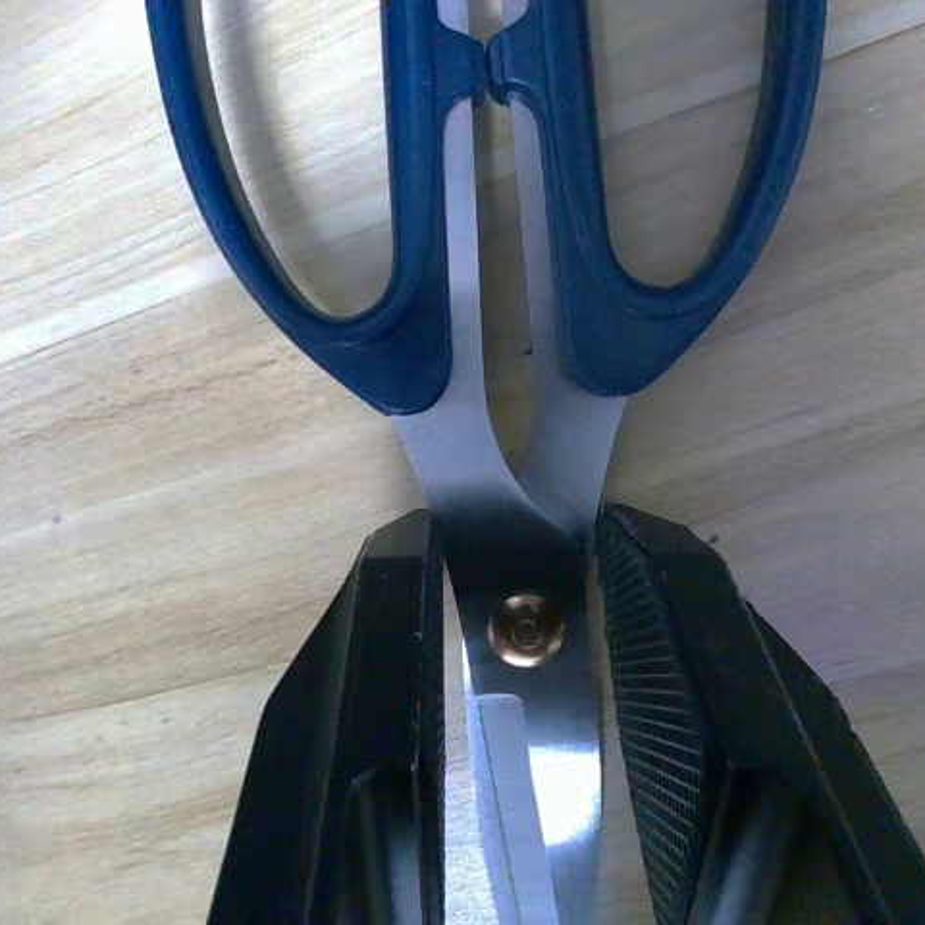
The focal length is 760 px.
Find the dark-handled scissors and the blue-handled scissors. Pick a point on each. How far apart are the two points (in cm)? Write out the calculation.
Dark-handled scissors: at (519, 538), depth ≈ 9.5 cm
Blue-handled scissors: at (609, 332), depth ≈ 8.7 cm
Gap in the image plane ≈ 2.6 cm
Depth gap = 9.5 - 8.7 = 0.8 cm
Total distance = sqrt(gap in the image plane^2 + depth gap^2) = sqrt(2.6^2 + 0.8^2) = 2.7 cm
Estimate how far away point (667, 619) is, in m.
0.07
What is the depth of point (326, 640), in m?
0.07
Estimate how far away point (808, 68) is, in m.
0.09
